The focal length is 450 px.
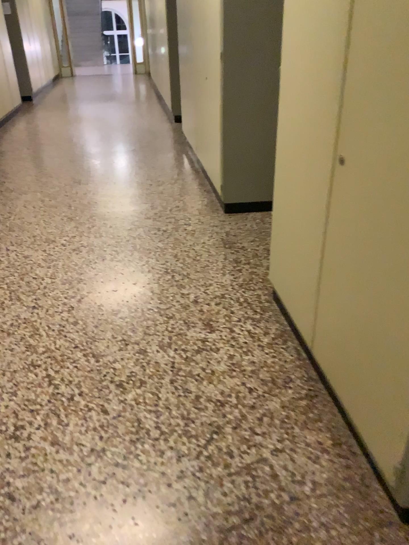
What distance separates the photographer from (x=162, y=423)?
1746 mm

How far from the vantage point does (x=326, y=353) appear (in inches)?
67.9

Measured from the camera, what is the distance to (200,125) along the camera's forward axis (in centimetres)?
404

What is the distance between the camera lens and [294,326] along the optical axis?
2137 millimetres

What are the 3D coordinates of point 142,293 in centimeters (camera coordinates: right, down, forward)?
(-35, 16, 261)

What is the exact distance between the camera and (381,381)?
4.27 feet

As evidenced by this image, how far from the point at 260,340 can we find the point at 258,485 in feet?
2.59

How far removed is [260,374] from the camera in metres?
1.97

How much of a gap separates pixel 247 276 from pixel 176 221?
40.6 inches

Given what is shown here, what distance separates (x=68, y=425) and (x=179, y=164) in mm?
3659

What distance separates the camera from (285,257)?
2.14m

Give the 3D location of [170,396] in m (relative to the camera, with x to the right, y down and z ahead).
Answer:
(-0.14, 0.54, 1.88)

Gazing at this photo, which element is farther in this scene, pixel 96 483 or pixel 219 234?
pixel 219 234

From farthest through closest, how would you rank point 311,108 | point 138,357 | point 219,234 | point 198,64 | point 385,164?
point 198,64 → point 219,234 → point 138,357 → point 311,108 → point 385,164

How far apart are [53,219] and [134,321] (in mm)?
1698

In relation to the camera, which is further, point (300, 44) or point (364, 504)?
point (300, 44)

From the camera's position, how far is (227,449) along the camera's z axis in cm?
163

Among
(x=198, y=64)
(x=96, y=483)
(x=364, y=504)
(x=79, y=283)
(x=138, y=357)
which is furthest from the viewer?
(x=198, y=64)

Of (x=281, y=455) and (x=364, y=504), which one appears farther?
(x=281, y=455)

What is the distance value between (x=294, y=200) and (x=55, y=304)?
1.45 m

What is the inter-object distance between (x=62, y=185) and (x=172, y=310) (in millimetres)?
2531

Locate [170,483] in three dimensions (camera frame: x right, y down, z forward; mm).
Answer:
(-112, 730, 1518)

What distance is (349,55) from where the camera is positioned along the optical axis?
4.31 ft
